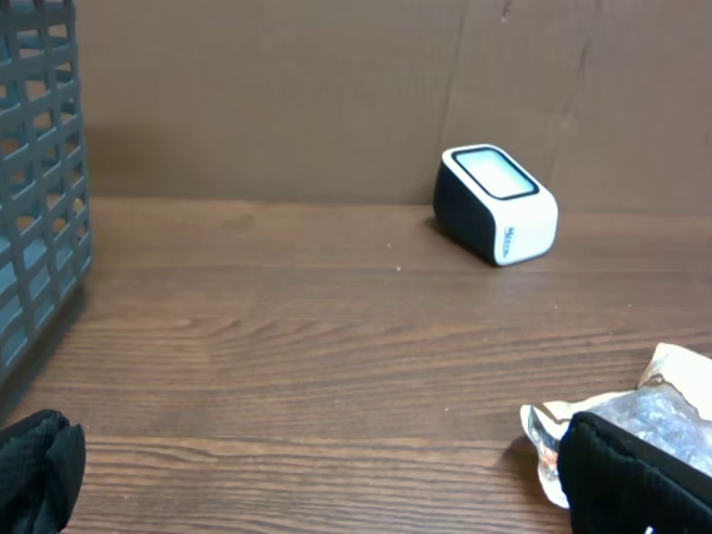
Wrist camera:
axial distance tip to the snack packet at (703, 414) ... 15 cm
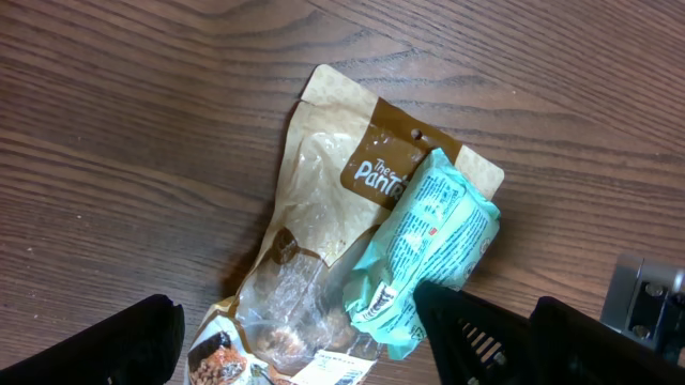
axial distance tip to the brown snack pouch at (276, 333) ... 9 cm
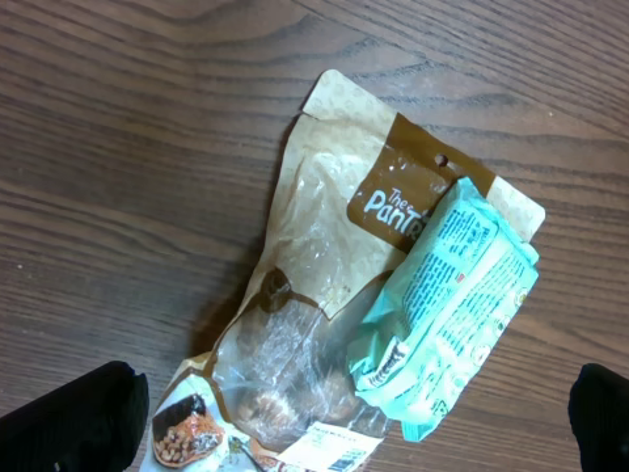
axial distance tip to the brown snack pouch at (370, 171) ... 14 cm
